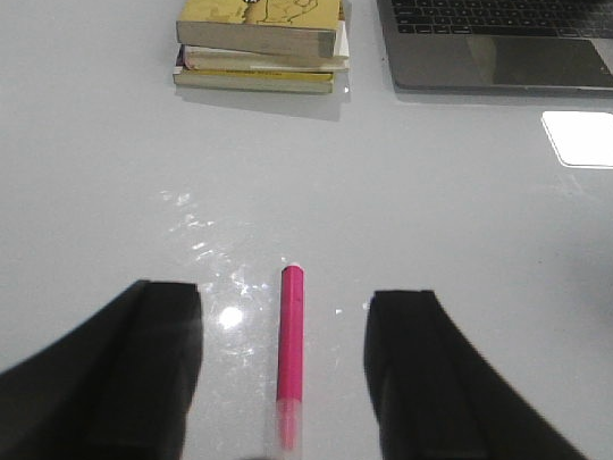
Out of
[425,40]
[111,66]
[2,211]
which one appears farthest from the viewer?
[425,40]

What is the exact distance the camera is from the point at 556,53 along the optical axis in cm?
58.1

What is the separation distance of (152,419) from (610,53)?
64.5cm

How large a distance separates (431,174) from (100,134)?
0.950 feet

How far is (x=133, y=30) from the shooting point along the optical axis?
1.928 ft

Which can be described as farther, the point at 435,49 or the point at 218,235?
the point at 435,49

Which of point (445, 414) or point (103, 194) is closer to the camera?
point (445, 414)

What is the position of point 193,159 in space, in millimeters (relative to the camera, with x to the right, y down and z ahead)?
(-96, -60, 469)

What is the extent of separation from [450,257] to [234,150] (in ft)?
0.656

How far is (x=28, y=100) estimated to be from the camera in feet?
1.656

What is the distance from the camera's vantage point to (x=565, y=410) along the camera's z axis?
35.2 cm

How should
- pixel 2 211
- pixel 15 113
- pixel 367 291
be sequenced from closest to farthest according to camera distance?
pixel 367 291
pixel 2 211
pixel 15 113

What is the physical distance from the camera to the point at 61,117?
1.616 ft

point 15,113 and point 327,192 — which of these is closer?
point 327,192

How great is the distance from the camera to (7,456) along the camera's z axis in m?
0.062

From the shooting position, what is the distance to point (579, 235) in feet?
1.440

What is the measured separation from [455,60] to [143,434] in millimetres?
555

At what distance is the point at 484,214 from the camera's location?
1.469 feet

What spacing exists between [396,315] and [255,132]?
0.407 metres

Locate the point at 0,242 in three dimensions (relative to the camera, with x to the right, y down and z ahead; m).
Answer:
(-0.223, 0.009, 0.404)

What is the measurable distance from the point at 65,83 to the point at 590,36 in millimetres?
550

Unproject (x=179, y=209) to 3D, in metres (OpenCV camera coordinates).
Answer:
(-0.099, -0.016, 0.433)

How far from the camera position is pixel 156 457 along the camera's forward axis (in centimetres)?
7.7
